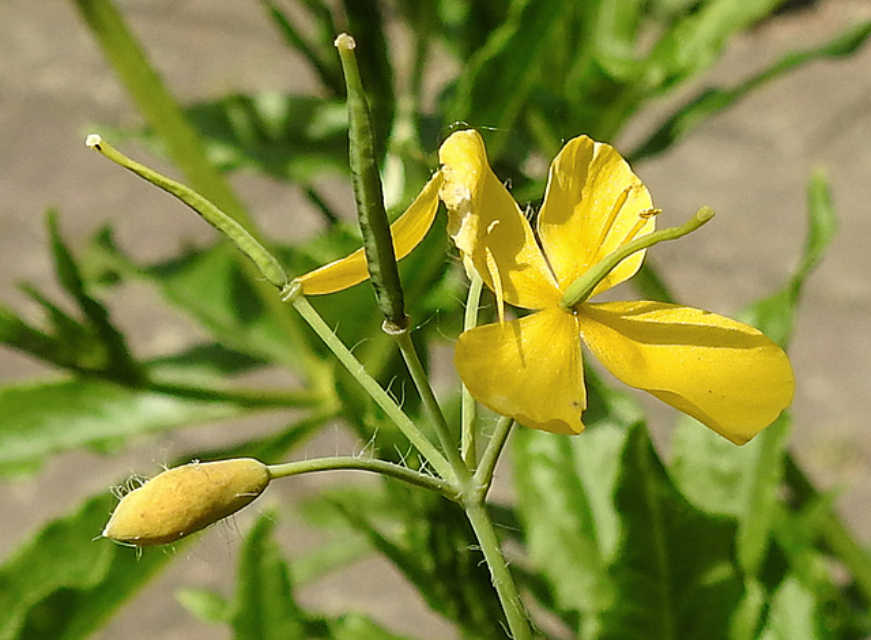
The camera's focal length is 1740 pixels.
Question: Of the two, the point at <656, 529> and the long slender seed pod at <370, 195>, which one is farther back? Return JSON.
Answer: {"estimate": "point at <656, 529>"}

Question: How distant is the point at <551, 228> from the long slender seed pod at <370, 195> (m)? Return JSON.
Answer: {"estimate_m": 0.02}

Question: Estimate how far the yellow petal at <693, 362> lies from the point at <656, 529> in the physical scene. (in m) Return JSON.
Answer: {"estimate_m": 0.03}

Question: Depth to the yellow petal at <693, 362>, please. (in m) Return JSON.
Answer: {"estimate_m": 0.10}

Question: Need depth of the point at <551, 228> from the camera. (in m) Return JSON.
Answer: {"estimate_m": 0.10}

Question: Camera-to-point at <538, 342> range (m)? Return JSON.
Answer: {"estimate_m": 0.09}

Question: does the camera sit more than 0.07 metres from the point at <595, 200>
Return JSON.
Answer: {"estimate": true}

